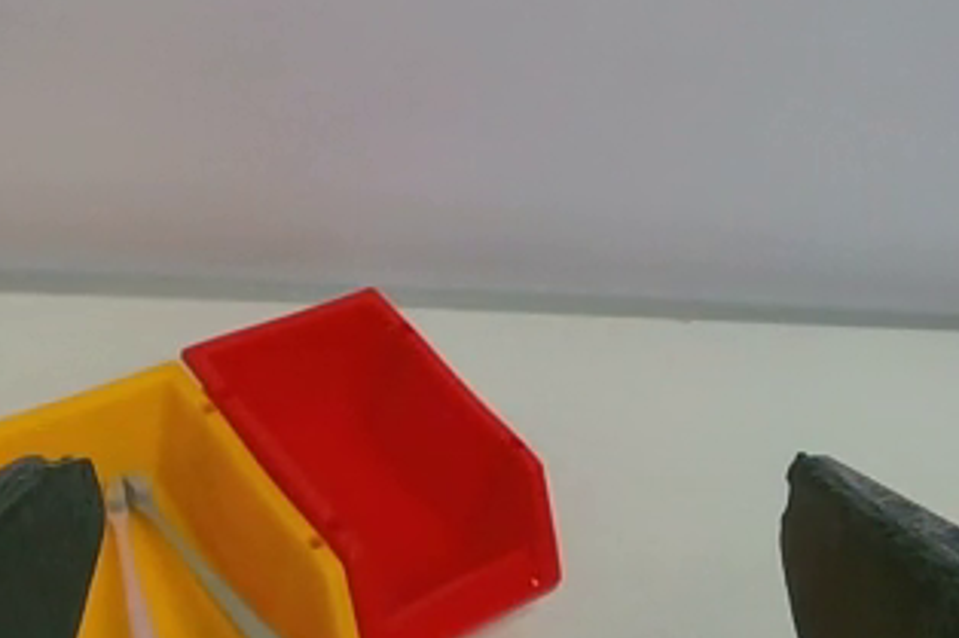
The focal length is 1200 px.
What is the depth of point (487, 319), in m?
0.79
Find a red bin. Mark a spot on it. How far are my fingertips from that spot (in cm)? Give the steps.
Where the fingertips would meet: at (430, 486), depth ≈ 14.9 cm
Red bin: at (386, 468), depth ≈ 66.1 cm
Forward = object depth - fingertip depth = 66.1 - 14.9 = 51.2 cm
Right of the fingertips ≈ -2.4 cm
Down from the fingertips ≈ 5.2 cm
Distance = √(forward² + right² + down²) = √(51.2² + (-2.4)² + 5.2²) = 51.5 cm
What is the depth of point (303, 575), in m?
0.53
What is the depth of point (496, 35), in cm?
67.9
